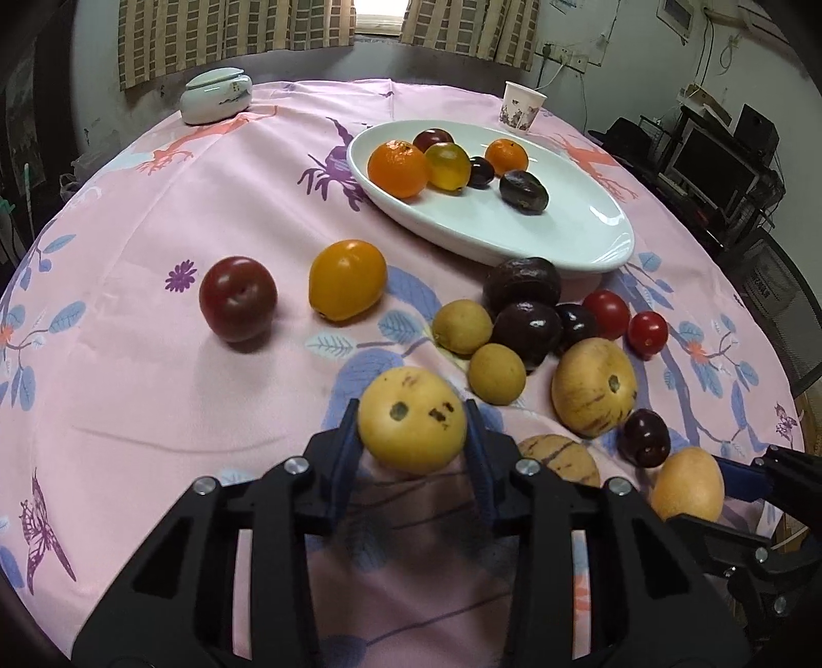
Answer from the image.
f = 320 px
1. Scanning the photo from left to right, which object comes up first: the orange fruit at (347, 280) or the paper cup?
The orange fruit
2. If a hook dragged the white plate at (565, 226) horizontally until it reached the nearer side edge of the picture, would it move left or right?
Right
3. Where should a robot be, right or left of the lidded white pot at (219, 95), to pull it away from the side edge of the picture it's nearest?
Right
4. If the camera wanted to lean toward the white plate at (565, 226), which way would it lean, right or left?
Right
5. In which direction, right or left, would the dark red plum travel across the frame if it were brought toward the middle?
Right
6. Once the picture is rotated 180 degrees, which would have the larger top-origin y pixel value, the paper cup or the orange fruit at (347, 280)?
The paper cup
